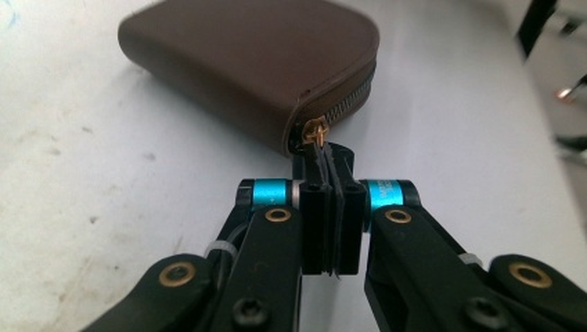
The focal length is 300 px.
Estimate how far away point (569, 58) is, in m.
1.390
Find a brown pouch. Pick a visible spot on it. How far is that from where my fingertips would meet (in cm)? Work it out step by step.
Where the fingertips would meet: at (319, 185), depth: about 11.4 cm
Brown pouch: at (242, 65), depth: about 12.5 cm
Forward = object depth - fingertip depth = 12.5 - 11.4 = 1.1 cm
Right of the fingertips: about -3.1 cm
Down from the fingertips: about -4.9 cm
Total distance = sqrt(forward^2 + right^2 + down^2) = sqrt(1.1^2 + (-3.1)^2 + (-4.9)^2) = 5.9 cm
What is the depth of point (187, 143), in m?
0.135
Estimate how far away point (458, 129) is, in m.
0.162
